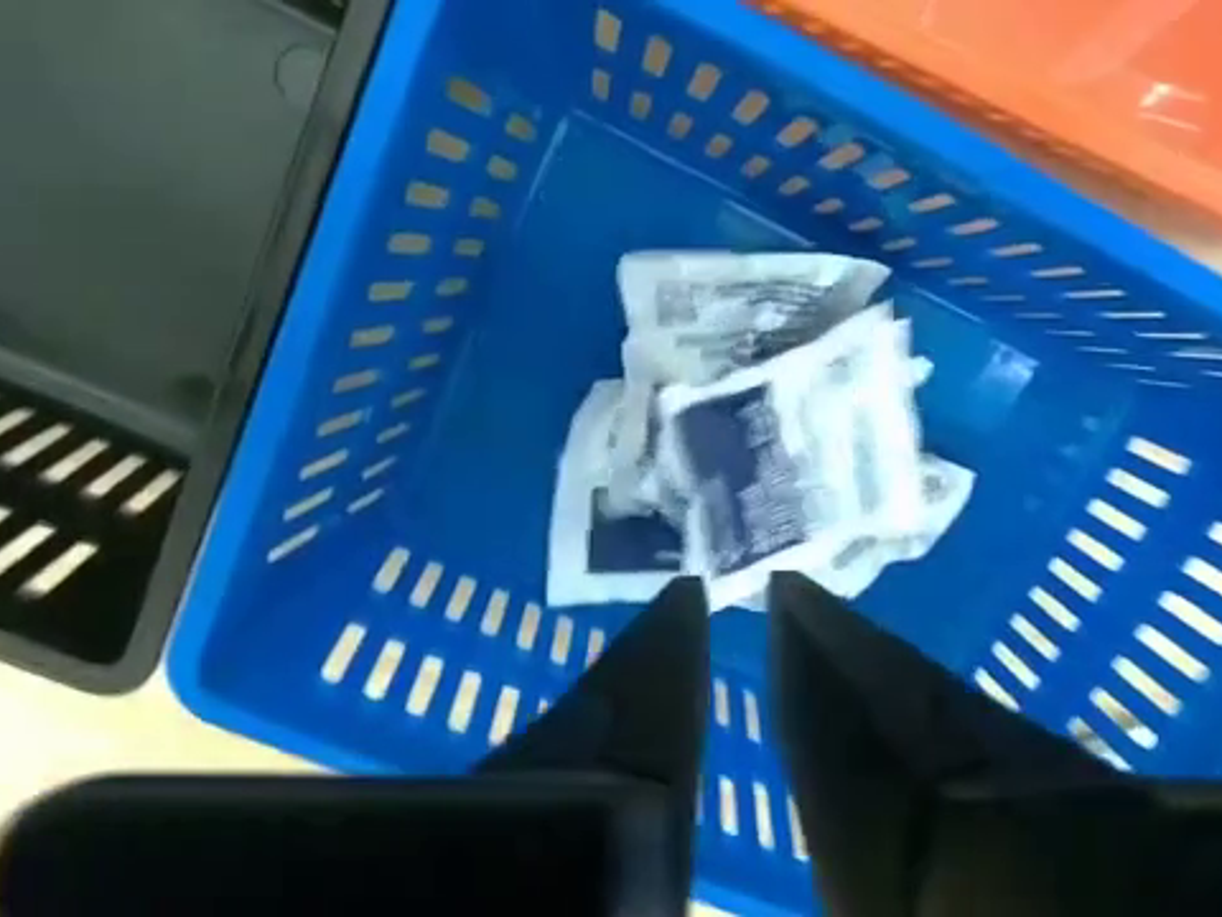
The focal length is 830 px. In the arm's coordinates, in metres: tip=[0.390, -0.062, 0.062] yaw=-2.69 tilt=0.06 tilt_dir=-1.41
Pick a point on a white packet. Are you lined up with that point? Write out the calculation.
White packet: at (612, 556)
Where the gripper would land: (710, 502)
Offset right in the picture ~ -0.019 m
Offset up in the picture ~ -0.015 m
Picture right, in the arm's axes = (cos(yaw), sin(yaw)) = (cos(-2.69), sin(-2.69)) = (-0.900, -0.436)
Picture up, in the arm's axes = (-sin(yaw), cos(yaw)) = (0.436, -0.900)
Move = offset right * picture right + offset up * picture up = -0.019 * (-0.900, -0.436) + (-0.015) * (0.436, -0.900) = (0.011, 0.022) m
New position = tip + move = (0.390, -0.062) + (0.011, 0.022) = (0.401, -0.040) m
Distance to move = sqrt(0.011**2 + 0.022**2) = 0.025 m
Lined up (within 0.02 m)? 0.025 >= 0.02, so no
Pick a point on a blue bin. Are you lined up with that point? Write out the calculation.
Blue bin: at (1218, 497)
Where the gripper would land: (710, 502)
Offset right in the picture ~ 0.086 m
Offset up in the picture ~ 0.003 m
Picture right, in the arm's axes = (cos(yaw), sin(yaw)) = (cos(-2.69), sin(-2.69)) = (-0.900, -0.436)
Picture up, in the arm's axes = (-sin(yaw), cos(yaw)) = (0.436, -0.900)
Move = offset right * picture right + offset up * picture up = 0.086 * (-0.900, -0.436) + 0.003 * (0.436, -0.900) = (-0.076, -0.040) m
New position = tip + move = (0.390, -0.062) + (-0.076, -0.040) = (0.314, -0.102) m
Distance to move = sqrt((-0.076)**2 + (-0.040)**2) = 0.086 m
Lined up (within 0.02 m)? 0.086 >= 0.02, so no
